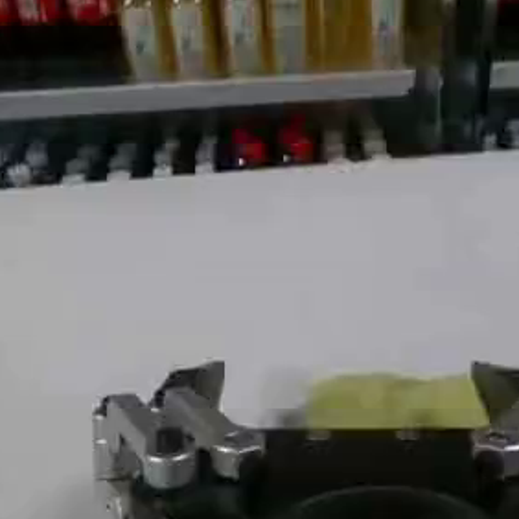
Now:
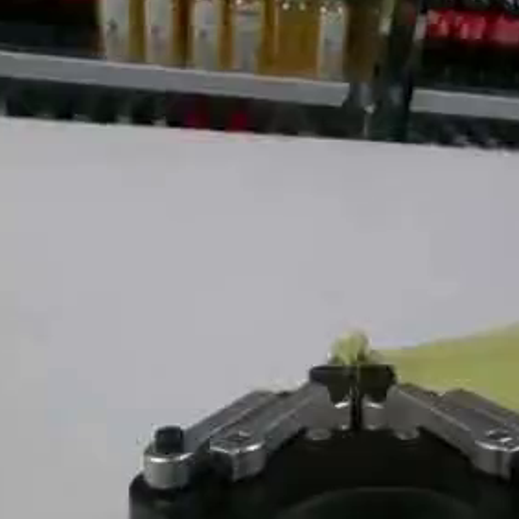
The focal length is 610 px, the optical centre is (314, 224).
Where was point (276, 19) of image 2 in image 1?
[321, 7]
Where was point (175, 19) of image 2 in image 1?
[207, 26]
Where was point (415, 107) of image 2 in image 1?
[494, 85]
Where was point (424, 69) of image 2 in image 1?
[501, 38]
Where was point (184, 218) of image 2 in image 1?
[201, 327]
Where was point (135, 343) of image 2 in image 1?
out of view
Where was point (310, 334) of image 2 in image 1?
out of view
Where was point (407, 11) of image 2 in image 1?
out of view
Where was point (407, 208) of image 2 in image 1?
out of view
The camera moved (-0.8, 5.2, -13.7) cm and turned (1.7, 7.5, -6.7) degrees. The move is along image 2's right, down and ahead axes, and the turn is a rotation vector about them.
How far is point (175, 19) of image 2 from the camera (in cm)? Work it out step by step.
In image 1: (207, 26)
Lens distortion: small
With the camera's turn undone = (207, 26) rotated by (-1.7, -7.5, 6.7) degrees = (148, 24)
Shift in x = 148 − 175 = -27 px
Pixels from centre = 148 − 314 = -166 px
Depth = (focal length × move right − pixels from centre × move ahead) ÷ shift = (610 × (-0.8) − (-166) × (-13.7)) ÷ (-27) = (-488 − 2274.2) ÷ (-27) = -2762.2 ÷ (-27) = 102.3 cm
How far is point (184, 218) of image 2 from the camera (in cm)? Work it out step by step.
In image 1: (201, 327)
Lens distortion: small
With the camera's turn undone = (201, 327) rotated by (-1.7, -7.5, 6.7) degrees = (102, 330)
Shift in y = 330 − 218 = 112 px
Pixels from centre = 330 − 224 = 106 px
Depth = (focal length × move down − pixels from centre × move ahead) ÷ shift = (610 × 5.2 − 106 × (-13.7)) ÷ 112 = (3172 − (-1452.2)) ÷ 112 = 4624.2 ÷ 112 = 41.3 cm
